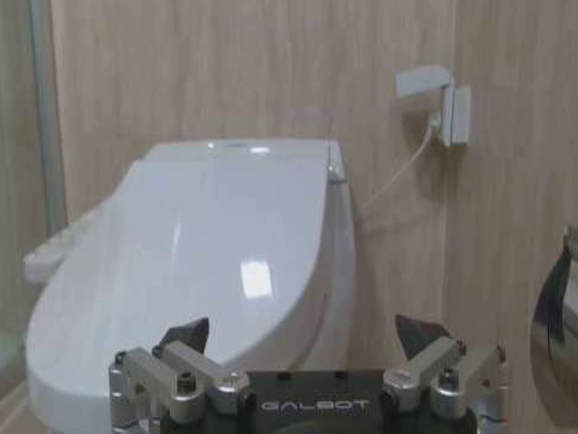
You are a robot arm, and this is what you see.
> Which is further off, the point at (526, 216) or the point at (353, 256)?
Probably the point at (353, 256).
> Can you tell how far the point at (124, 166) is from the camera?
Approximately 107.8 centimetres.
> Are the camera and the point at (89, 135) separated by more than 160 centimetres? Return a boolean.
False
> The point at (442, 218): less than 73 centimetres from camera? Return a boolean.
False
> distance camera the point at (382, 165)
100.0 centimetres from the camera.
